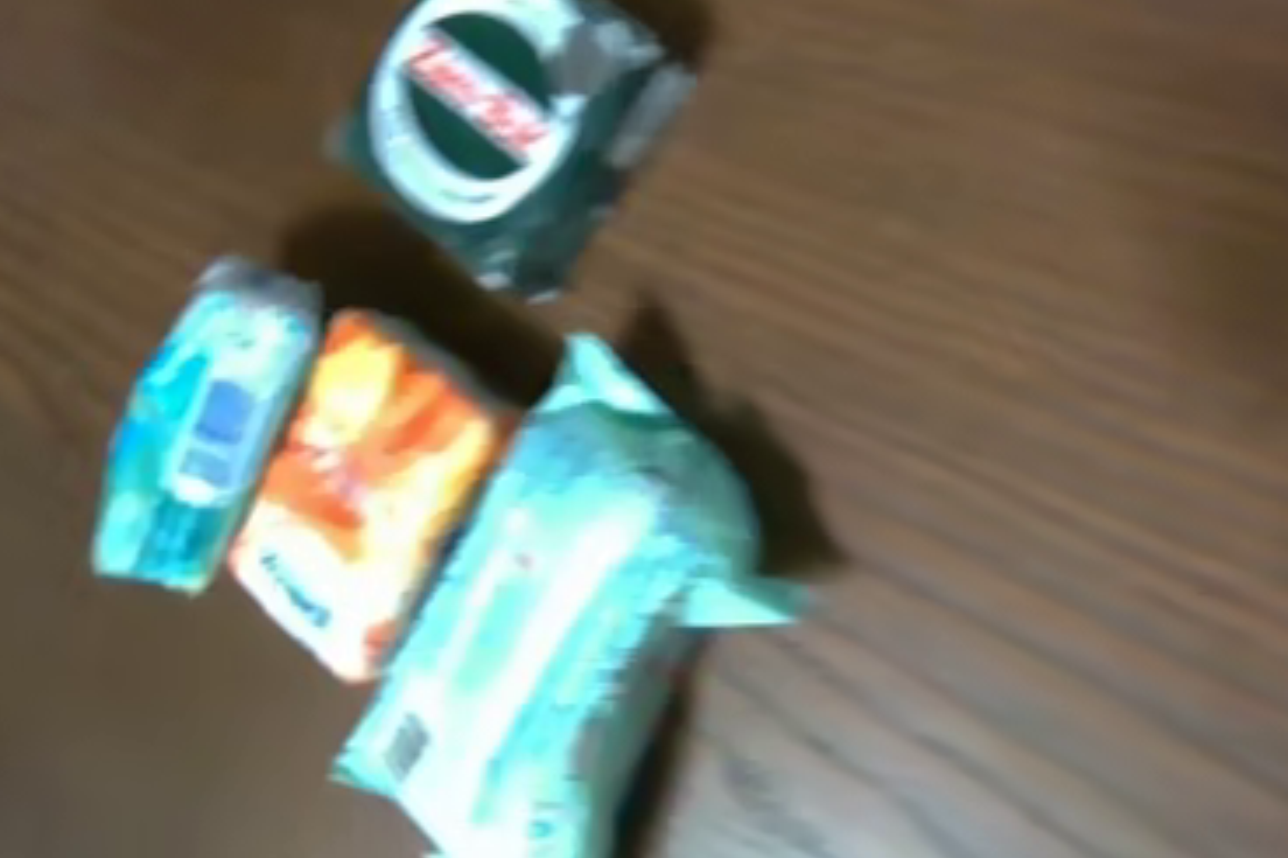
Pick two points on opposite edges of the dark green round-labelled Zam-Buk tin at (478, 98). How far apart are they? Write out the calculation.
True size: about 6.4 cm
Edges: (390, 41), (617, 187)
Apparent size = sqrt((617 - 390)^2 + (187 - 41)^2) = 270 px
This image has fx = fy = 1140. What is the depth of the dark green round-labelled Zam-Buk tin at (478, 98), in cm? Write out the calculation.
Distance = focal length * true size / apparent size = 1140 * 6.4 / 270 = 27.0 cm
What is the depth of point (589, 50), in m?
0.242
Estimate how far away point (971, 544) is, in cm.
23.2
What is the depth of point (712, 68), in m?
0.256
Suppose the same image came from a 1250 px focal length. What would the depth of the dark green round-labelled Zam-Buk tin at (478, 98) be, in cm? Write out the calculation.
Distance = focal length * true size / apparent size = 1250 * 6.4 / 270 = 29.6 cm
